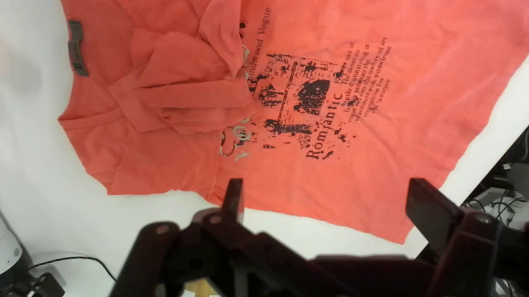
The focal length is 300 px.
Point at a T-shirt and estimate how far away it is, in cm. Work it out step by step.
Pixel: (379, 74)
Endpoints: (248, 83), (485, 125)
Span in pixels = √((485 − 248)² + (125 − 83)²) = 241 px
Real span ≈ 32.2 cm
Depth = focal length × real span ÷ span in pixels = 300 × 32.2 ÷ 241 = 40.1 cm
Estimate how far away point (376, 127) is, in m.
0.41
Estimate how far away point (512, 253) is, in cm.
11.1
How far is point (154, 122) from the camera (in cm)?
40.0
